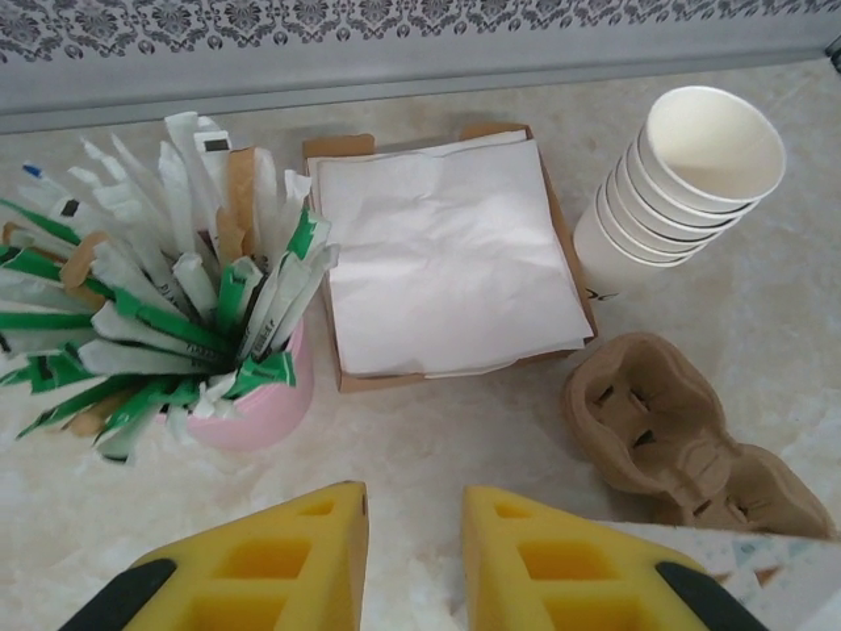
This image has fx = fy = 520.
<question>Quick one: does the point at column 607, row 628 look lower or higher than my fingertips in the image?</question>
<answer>lower</answer>
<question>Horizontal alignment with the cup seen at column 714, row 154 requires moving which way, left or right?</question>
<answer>right</answer>
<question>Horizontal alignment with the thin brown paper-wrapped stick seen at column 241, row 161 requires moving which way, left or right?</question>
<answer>left</answer>
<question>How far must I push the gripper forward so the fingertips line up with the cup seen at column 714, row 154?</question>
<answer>~28 centimetres</answer>
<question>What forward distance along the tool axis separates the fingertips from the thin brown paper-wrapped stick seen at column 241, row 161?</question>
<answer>~17 centimetres</answer>
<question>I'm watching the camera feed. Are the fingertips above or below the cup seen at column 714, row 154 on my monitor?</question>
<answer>below</answer>
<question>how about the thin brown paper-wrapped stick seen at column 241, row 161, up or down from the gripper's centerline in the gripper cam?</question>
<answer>up</answer>
